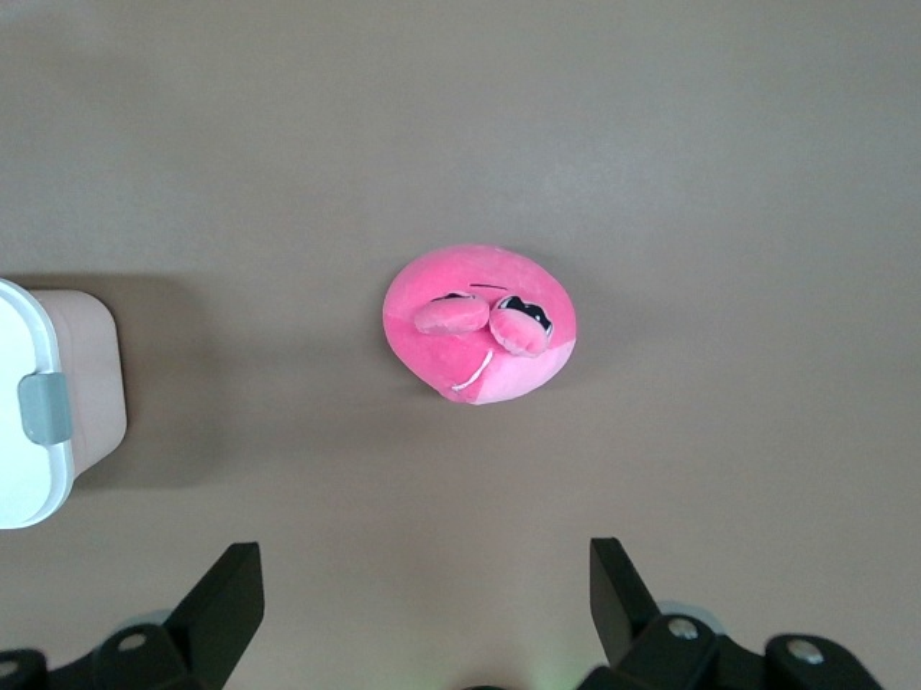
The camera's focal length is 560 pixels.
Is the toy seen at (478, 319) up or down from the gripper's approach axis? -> Move up.
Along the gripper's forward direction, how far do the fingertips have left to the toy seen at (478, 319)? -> Around 11.4 inches forward.
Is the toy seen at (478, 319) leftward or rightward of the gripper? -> Looks like right.
